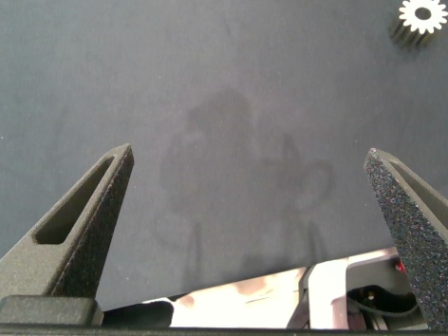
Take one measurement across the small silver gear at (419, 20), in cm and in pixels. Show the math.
Actual span ≈ 3.7 cm
Endpoints: (400, 12), (439, 30)
Span in pixels = sqrt((439 - 400)^2 + (30 - 12)^2) = 43 px
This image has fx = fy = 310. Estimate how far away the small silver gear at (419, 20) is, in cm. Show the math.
Depth = focal length * actual span / span in pixels = 310 * 3.7 / 43 = 26.7 cm
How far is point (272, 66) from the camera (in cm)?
31.0
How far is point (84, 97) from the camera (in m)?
0.324
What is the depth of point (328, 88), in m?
0.299
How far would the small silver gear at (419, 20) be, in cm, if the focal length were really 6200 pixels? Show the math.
Depth = focal length * actual span / span in pixels = 6200 * 3.7 / 43 = 533.5 cm
